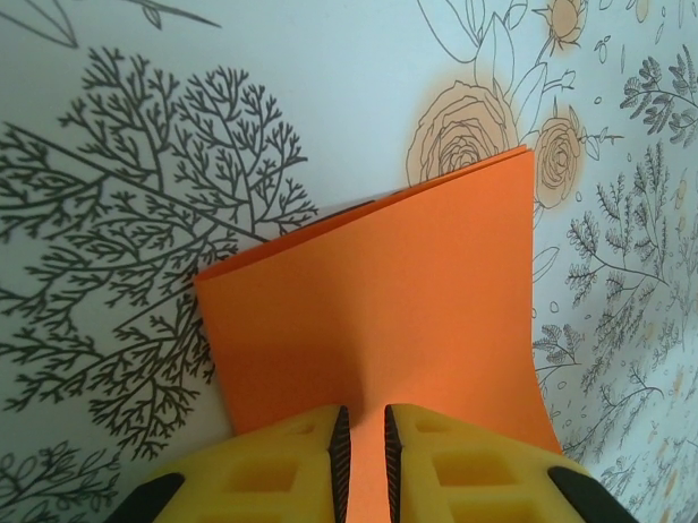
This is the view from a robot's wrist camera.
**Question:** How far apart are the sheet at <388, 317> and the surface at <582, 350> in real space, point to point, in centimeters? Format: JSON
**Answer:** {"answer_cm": 11.2}

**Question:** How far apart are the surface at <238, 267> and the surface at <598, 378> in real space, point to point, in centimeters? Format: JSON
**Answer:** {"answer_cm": 17.5}

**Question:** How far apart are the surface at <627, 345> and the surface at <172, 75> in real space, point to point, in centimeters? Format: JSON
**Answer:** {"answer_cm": 21.4}

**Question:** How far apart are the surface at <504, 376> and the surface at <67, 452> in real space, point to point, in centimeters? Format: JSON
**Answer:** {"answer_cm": 11.1}

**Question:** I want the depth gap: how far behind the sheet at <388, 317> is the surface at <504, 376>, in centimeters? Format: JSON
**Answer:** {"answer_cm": 3.7}

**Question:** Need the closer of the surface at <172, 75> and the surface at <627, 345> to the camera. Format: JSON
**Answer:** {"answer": "surface at <172, 75>"}

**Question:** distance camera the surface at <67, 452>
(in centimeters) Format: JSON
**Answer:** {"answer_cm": 6.3}

